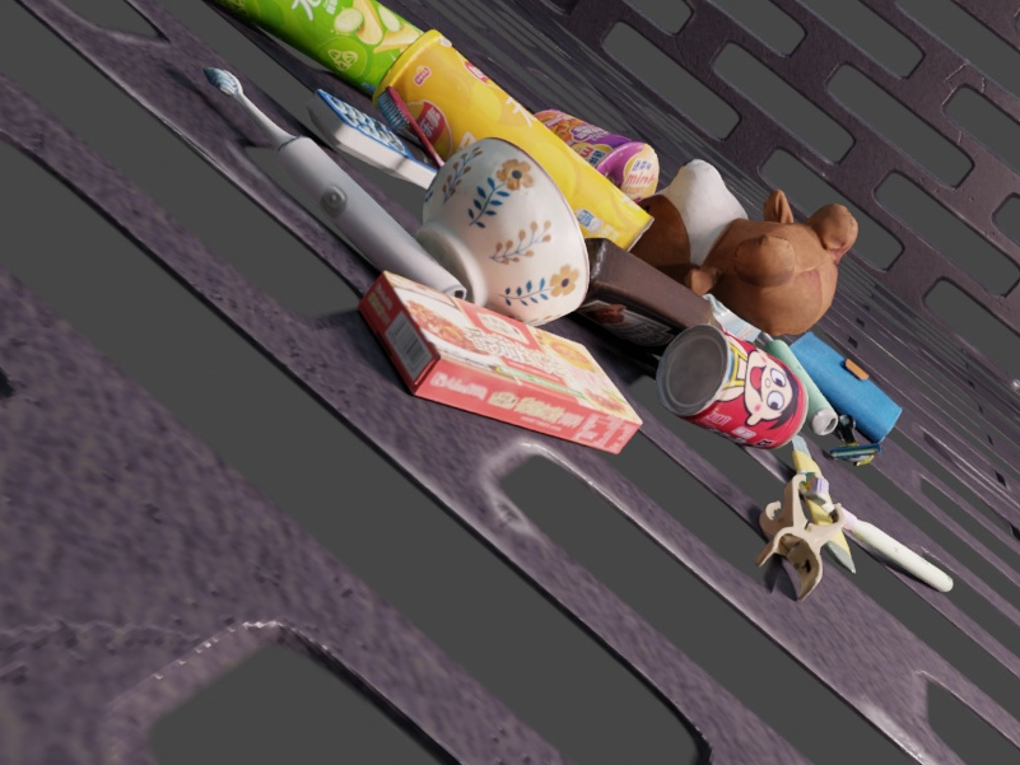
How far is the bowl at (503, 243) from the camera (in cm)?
67.1
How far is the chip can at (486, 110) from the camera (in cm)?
85.9
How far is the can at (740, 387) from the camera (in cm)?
80.9
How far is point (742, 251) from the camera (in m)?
0.854
